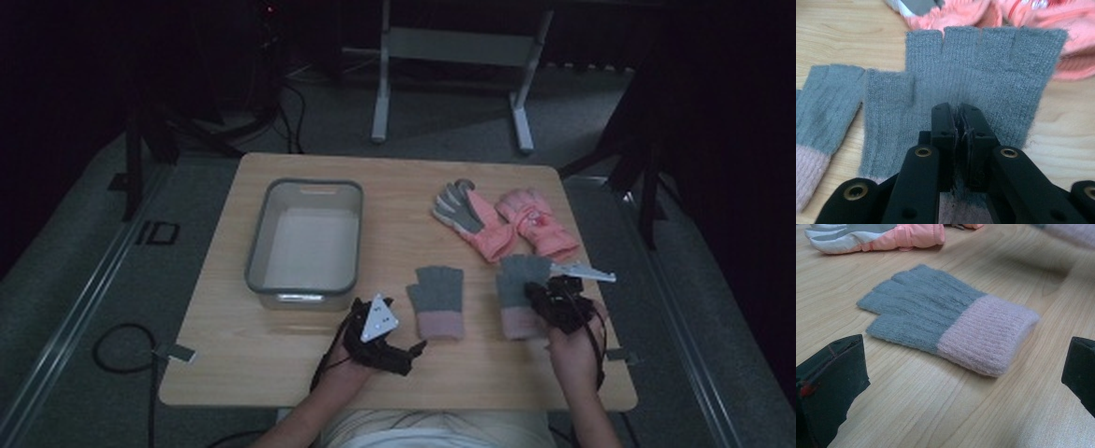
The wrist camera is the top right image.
The camera depth at point (815, 155) is 16.8cm.
From where the picture was taken, point (1015, 134) is about 11.5cm away.
Along the camera's viewing axis, point (1048, 17) is 20.5cm out.
